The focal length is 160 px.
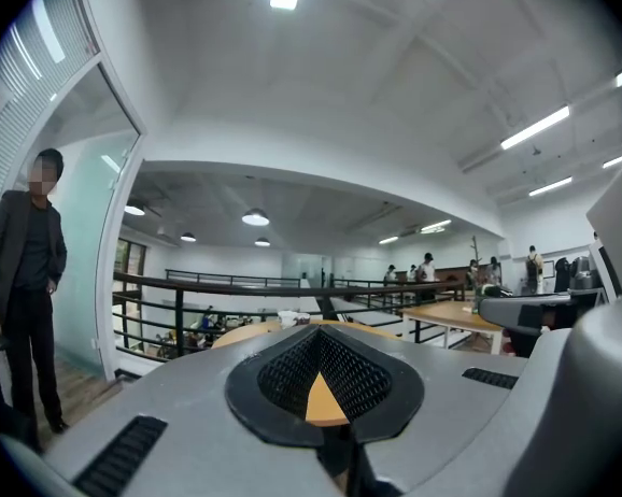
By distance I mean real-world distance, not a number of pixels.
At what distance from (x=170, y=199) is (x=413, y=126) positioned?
646.2cm

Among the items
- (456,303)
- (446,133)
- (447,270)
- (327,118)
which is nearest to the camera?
(456,303)

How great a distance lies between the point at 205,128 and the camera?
139.5 centimetres

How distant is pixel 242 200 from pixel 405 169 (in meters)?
4.368

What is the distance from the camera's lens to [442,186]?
7.471 ft

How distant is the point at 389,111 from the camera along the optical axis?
6.665ft

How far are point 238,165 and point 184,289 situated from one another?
1243 mm

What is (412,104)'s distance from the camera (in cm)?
181.1

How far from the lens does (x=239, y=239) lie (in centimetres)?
593.5

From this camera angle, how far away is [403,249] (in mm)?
6525

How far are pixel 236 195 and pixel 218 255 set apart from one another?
264.4 centimetres

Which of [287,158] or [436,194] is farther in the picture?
[436,194]

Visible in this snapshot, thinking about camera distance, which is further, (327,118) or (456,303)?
(327,118)

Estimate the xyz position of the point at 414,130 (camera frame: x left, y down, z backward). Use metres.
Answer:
(-1.863, -2.132, -2.252)

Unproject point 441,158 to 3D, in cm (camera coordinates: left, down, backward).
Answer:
(-258.3, -178.4, -245.6)

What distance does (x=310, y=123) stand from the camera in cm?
175.7

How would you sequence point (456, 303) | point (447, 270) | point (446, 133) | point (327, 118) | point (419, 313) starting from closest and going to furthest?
point (419, 313) → point (456, 303) → point (327, 118) → point (446, 133) → point (447, 270)

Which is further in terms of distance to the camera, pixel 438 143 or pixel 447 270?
pixel 447 270

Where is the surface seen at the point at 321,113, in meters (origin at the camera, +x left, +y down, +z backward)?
(-0.127, -1.823, -1.827)

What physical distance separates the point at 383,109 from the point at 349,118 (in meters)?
0.740

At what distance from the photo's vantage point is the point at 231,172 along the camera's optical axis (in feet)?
4.988

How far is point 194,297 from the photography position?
5562 mm

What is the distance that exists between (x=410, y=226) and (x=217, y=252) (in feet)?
25.189
